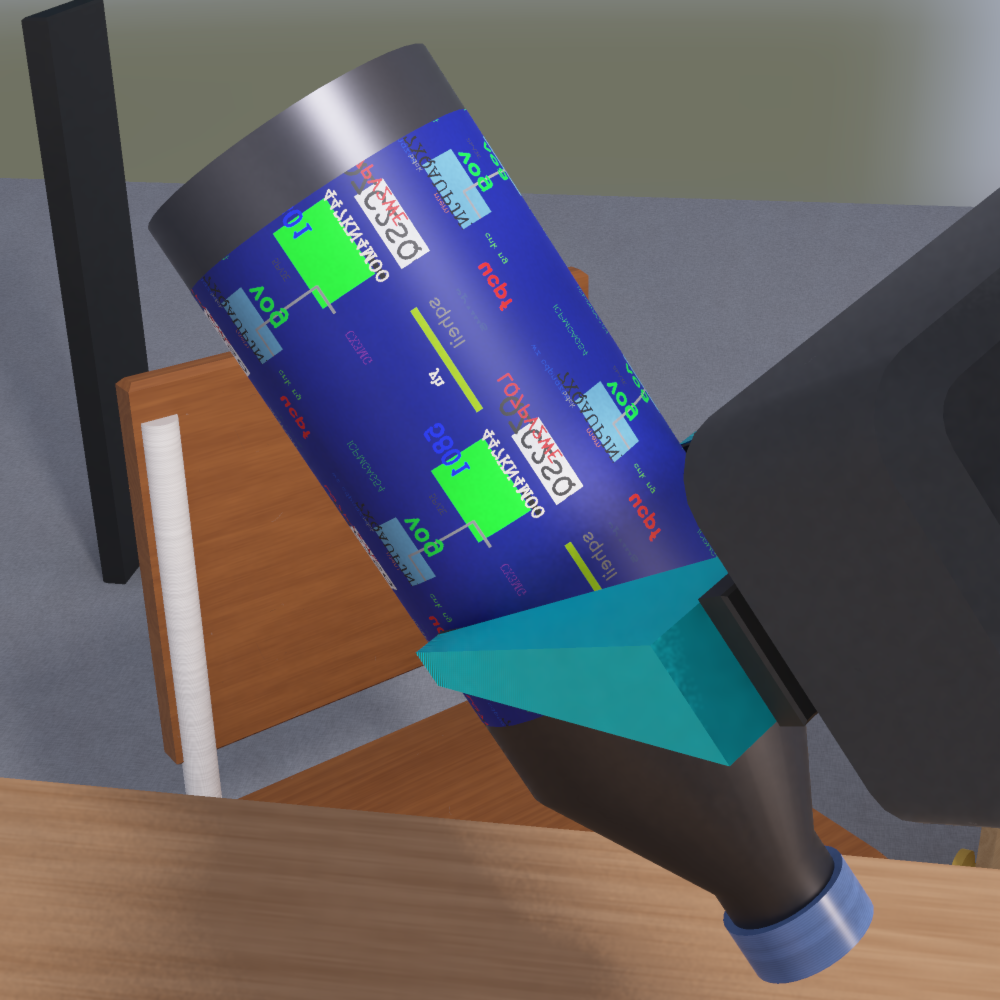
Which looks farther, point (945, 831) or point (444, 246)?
point (945, 831)

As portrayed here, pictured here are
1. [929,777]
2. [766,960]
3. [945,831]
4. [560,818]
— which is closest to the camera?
[929,777]

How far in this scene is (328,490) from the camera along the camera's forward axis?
304mm

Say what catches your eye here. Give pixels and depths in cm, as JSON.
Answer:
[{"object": "bottle", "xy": [490, 454], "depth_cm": 28.1}]

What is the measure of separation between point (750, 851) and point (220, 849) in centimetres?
22.5

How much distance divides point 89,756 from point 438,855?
5.672 feet

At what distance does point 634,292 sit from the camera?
3.89m

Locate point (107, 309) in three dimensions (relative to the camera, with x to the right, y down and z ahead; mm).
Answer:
(-623, -302, 2390)

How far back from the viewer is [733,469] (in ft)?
0.55

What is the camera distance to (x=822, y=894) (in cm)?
31.8

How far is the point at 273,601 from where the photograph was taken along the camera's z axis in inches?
46.99

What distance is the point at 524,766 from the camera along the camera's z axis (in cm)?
30.9

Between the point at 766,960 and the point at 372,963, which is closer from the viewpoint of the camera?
the point at 766,960

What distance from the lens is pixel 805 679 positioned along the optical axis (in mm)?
179

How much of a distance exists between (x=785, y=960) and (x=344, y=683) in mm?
972

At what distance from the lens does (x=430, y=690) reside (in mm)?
2236

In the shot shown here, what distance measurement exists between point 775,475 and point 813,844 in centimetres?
18.1

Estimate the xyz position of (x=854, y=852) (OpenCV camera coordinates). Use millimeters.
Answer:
(280, 279, 1191)
